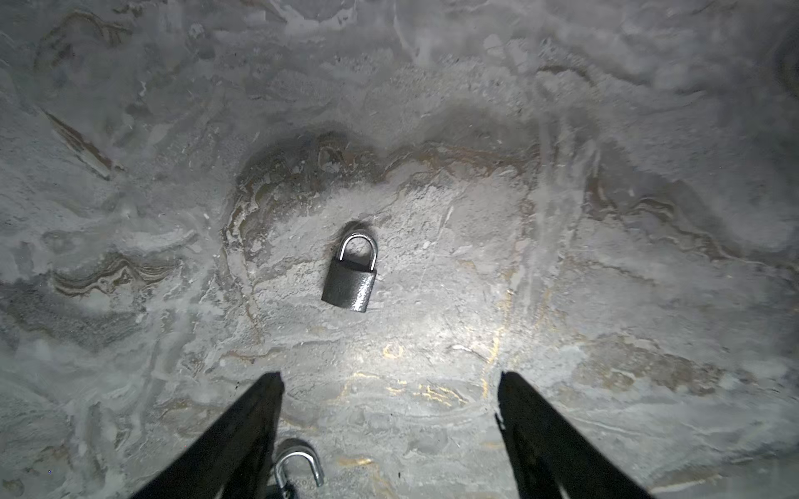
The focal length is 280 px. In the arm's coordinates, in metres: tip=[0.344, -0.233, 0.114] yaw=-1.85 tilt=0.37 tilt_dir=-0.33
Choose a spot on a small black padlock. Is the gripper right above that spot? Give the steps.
Small black padlock: at (350, 281)
Going straight down, the gripper lands at: (387, 294)
Offset right in the picture: about -0.025 m
Offset up in the picture: about 0.012 m
Picture right, in the arm's axes = (cos(yaw), sin(yaw)) = (cos(-1.85), sin(-1.85)) = (-0.276, -0.961)
Picture up, in the arm's axes = (-sin(yaw), cos(yaw)) = (0.961, -0.276)
Move = offset right * picture right + offset up * picture up = -0.025 * (-0.276, -0.961) + 0.012 * (0.961, -0.276) = (0.018, 0.021) m
New position = tip + move = (0.344, -0.233) + (0.018, 0.021) = (0.362, -0.212) m
Distance to move = sqrt(0.018^2 + 0.021^2) = 0.028 m
Lined up (within 0.02 m)? 0.028 >= 0.02, so no
